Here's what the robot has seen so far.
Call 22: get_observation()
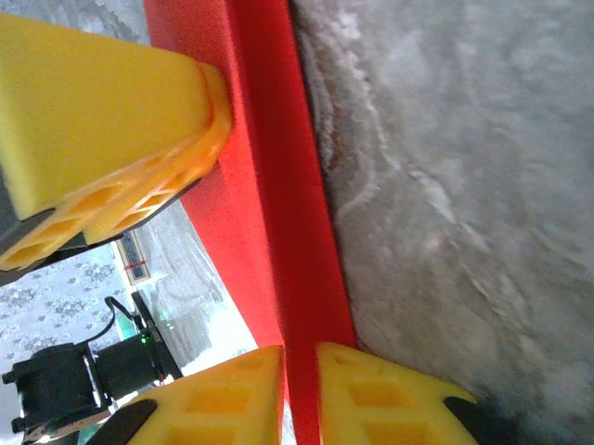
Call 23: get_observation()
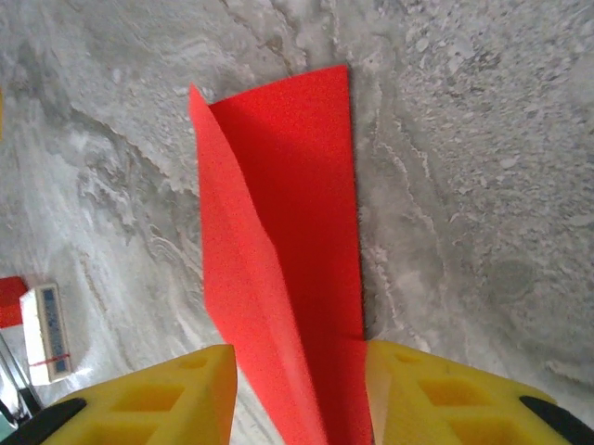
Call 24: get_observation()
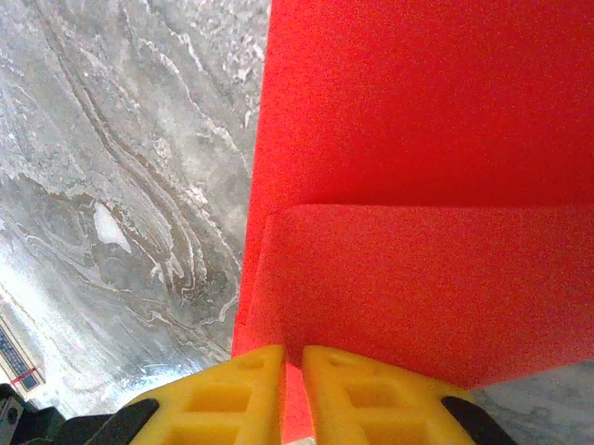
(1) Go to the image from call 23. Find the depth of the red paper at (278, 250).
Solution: That's 5.8 inches.
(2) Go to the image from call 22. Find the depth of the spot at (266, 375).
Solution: That's 2.8 inches.
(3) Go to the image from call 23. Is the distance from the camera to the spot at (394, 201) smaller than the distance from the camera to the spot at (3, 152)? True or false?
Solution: true
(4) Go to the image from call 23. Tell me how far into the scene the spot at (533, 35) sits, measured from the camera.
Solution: 3.7 inches, roughly.
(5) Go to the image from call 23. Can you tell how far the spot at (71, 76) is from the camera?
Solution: 11.8 inches, roughly.
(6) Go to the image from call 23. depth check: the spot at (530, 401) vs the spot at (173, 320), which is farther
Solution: The spot at (173, 320) is more distant.
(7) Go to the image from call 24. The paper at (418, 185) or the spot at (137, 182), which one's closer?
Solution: Pretty sure it's the paper at (418, 185).
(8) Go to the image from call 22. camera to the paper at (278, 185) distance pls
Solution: It's roughly 3.0 inches from the lens.
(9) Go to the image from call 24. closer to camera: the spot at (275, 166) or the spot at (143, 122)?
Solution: The closer one is the spot at (275, 166).
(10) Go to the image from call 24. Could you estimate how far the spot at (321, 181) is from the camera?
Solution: Approximately 2.8 inches.
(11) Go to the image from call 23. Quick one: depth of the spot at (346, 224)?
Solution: Approximately 5.2 inches.
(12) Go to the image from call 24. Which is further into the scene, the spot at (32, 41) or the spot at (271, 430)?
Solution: The spot at (32, 41) is further.
